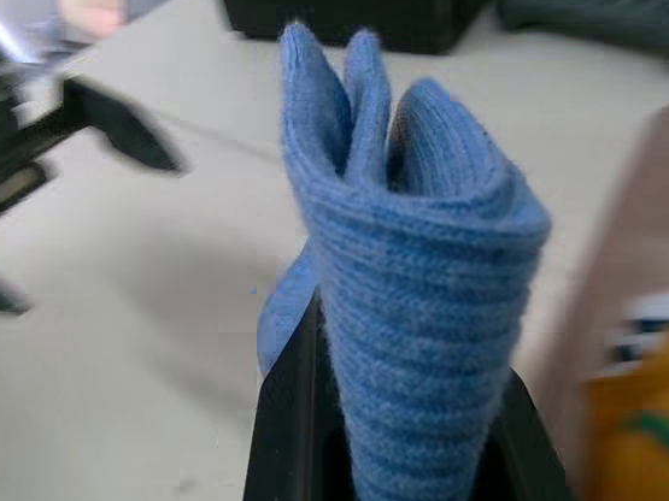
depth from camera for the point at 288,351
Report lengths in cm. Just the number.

7.2

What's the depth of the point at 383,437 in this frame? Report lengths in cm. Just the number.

5.4

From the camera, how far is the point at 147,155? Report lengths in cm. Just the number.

23.1

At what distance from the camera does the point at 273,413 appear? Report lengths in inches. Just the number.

2.5

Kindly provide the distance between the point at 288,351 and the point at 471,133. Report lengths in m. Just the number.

0.041

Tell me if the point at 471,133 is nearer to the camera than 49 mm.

No.

